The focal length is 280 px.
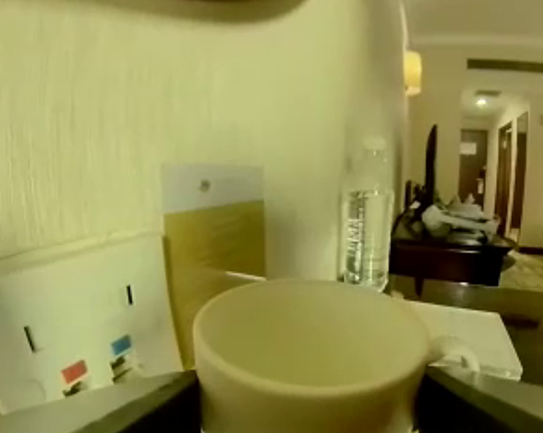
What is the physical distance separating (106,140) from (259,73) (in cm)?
13.3

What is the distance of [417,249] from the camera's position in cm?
105.7

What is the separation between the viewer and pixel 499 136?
3.45 m

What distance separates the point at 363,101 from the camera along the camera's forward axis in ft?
1.67

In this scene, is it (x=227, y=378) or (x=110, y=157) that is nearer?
(x=227, y=378)

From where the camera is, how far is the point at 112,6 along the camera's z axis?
3.98 inches

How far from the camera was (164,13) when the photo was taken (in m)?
0.12

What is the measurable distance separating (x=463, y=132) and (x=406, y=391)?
4866 millimetres

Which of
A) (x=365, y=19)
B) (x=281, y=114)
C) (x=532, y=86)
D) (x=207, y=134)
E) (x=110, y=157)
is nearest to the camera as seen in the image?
(x=110, y=157)

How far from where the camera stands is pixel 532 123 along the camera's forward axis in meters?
3.04

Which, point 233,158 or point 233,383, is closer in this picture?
point 233,383

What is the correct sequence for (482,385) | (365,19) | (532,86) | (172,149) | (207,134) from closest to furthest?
(482,385), (172,149), (207,134), (365,19), (532,86)

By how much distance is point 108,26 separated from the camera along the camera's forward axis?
102 millimetres

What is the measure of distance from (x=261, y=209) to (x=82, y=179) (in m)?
0.13

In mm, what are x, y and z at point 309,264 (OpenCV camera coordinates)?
(42, 54, 309)

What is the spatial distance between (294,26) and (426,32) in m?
4.41

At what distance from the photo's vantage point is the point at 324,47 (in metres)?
0.31

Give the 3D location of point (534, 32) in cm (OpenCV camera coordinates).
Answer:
(333.2, -251.9, 240.5)

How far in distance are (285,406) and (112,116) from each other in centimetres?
12.6

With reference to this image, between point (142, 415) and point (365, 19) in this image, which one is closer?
point (142, 415)

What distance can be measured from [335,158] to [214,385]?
0.33 metres

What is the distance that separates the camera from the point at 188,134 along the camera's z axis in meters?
0.15

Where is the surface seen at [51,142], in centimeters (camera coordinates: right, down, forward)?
(-8.1, -2.8, 9.0)
